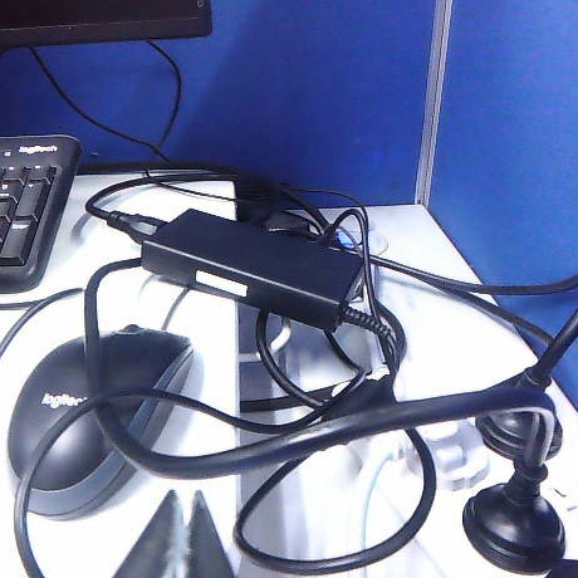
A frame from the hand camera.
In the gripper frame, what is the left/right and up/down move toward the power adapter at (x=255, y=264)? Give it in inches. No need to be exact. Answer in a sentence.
To line the gripper up with the power adapter at (x=255, y=264) in its own frame, it should move 1 in to the right and 4 in down.
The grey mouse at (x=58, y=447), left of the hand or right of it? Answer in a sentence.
The grey mouse at (x=58, y=447) lies to the gripper's left.
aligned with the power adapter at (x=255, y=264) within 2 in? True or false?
false
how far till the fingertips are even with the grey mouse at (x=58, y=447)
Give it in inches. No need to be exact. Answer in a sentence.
The axial distance from the jaws to the grey mouse at (x=58, y=447) is 3 in.
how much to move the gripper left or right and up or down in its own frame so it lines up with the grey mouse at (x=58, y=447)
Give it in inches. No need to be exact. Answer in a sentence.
Aligning the claw with the grey mouse at (x=58, y=447) in the gripper frame takes 2 in to the left and 3 in down.
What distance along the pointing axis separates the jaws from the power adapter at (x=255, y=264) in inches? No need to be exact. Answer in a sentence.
For the fingertips to be even with the power adapter at (x=255, y=264), the arm must advance 9 in.
